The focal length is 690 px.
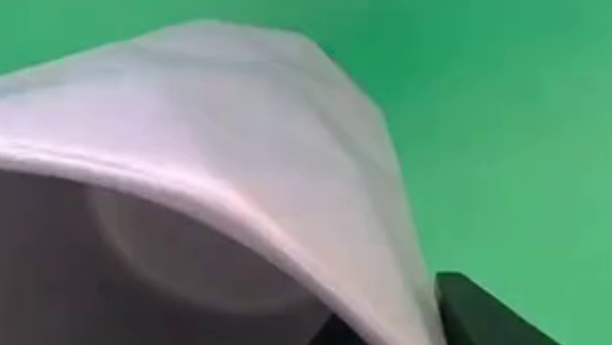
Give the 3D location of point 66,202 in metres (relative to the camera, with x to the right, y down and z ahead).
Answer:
(-0.050, 0.006, 0.150)

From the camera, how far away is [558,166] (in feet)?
0.760

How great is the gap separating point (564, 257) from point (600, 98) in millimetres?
59

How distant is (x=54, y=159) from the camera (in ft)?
0.228

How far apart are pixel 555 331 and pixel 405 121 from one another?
3.87 inches

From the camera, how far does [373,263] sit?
3.34 inches

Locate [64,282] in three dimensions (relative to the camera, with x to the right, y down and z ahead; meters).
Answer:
(-0.050, 0.023, 0.147)

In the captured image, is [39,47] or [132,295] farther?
[39,47]

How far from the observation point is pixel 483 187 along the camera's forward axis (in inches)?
9.55

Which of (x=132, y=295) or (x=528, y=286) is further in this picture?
(x=528, y=286)

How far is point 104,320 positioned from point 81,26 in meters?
0.154

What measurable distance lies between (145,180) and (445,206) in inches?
7.57

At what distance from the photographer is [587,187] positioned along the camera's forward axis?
23.1cm

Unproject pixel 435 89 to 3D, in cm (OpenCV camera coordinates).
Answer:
(4.5, -2.9, 23.7)

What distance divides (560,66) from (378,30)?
0.062 metres

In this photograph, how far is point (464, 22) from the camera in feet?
0.742

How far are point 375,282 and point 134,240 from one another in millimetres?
92

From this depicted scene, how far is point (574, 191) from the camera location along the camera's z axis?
233mm

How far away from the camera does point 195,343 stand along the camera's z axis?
15.3 cm

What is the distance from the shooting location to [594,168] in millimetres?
228
